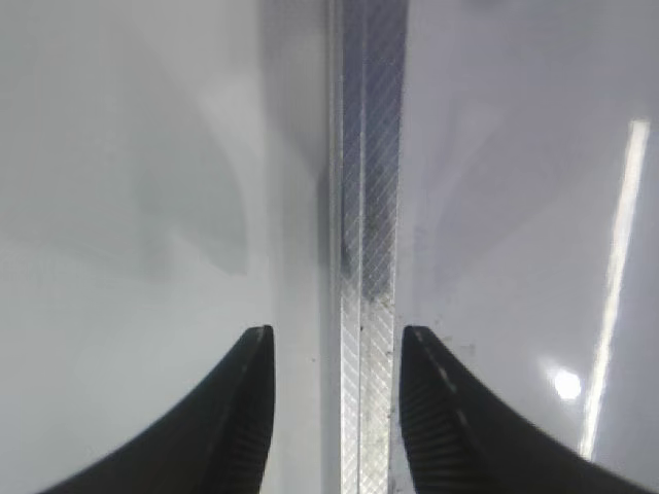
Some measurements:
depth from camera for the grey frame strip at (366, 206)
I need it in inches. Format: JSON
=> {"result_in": 5.8}
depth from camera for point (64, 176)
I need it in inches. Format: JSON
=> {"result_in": 5.3}
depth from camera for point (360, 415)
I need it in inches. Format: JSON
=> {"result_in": 6.6}
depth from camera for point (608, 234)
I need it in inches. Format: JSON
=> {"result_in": 6.7}
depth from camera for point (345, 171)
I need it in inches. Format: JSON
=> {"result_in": 5.7}
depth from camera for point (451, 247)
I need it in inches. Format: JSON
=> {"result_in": 6.2}
